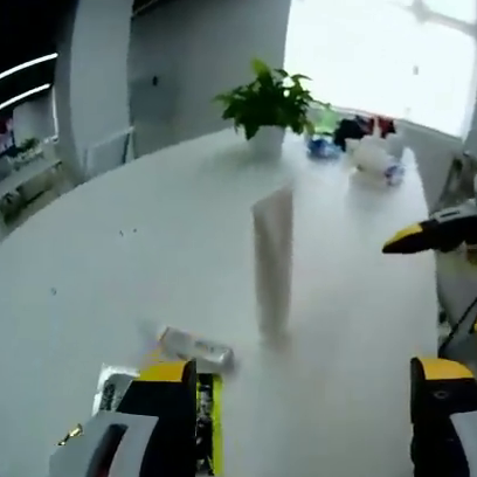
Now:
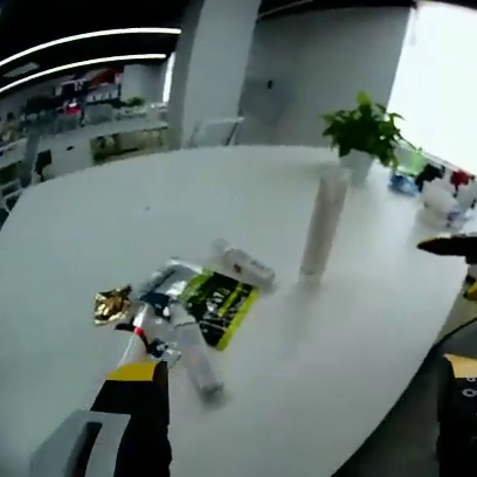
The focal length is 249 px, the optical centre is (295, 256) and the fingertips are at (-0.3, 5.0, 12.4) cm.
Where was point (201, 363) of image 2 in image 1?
out of view
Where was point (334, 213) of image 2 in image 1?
[282, 254]
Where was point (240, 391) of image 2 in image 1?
out of view
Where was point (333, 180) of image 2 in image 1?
[273, 214]
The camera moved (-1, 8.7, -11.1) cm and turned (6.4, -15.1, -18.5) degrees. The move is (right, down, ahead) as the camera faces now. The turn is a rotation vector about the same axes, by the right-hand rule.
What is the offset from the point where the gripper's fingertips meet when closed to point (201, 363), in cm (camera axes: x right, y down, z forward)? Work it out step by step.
In image 1: out of view, so can't triangulate
Estimated depth ≈ 21.8 cm
Right of the camera ≈ -9.3 cm
Down from the camera ≈ 10.6 cm
From the fingertips = (right, down, depth) - fingertips = (-9.3, 10.6, 21.8) - (-0.3, 5.0, 12.4) = (-9.0, 5.6, 9.4) cm
Would closing now pinch that exact spot? no
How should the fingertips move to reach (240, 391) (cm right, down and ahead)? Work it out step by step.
In image 1: out of view, so can't triangulate
Estimated depth ≈ 22.9 cm
Right of the camera ≈ -5.8 cm
Down from the camera ≈ 14.2 cm
From the fingertips = (right, down, depth) - fingertips = (-5.8, 14.2, 22.9) - (-0.3, 5.0, 12.4) = (-5.5, 9.2, 10.5) cm
Would closing now pinch that exact spot? no
